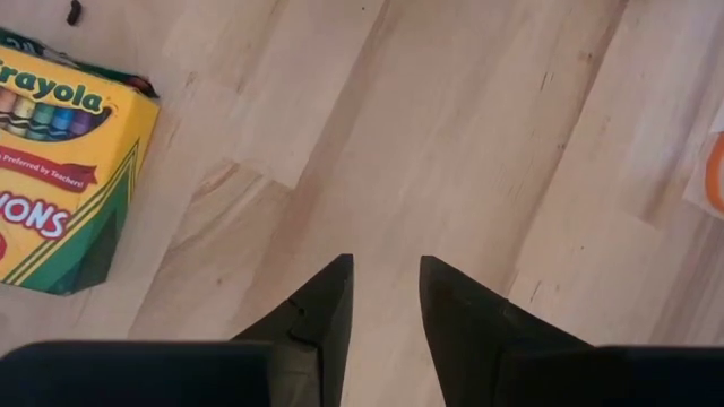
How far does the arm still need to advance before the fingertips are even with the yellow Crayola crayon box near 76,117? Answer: 0.066 meters
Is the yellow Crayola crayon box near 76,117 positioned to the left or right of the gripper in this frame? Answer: left
